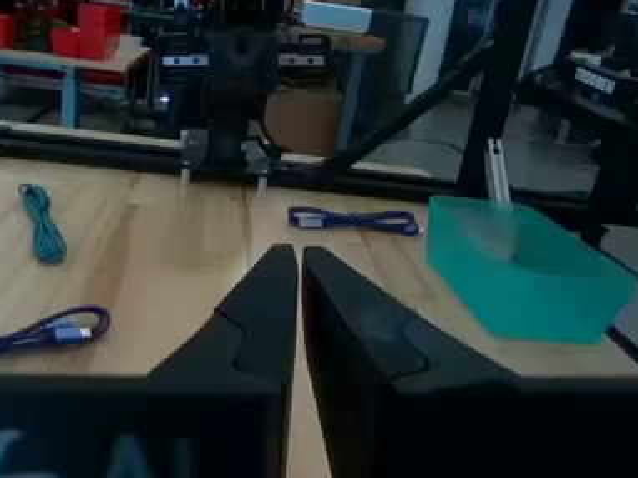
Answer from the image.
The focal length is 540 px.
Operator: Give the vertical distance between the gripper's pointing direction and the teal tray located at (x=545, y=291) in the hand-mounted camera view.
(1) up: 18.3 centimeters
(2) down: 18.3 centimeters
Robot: 2
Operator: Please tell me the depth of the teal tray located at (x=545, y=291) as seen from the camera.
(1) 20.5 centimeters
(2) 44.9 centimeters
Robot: 2
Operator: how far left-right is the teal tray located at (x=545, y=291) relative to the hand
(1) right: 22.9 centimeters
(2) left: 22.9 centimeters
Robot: 1
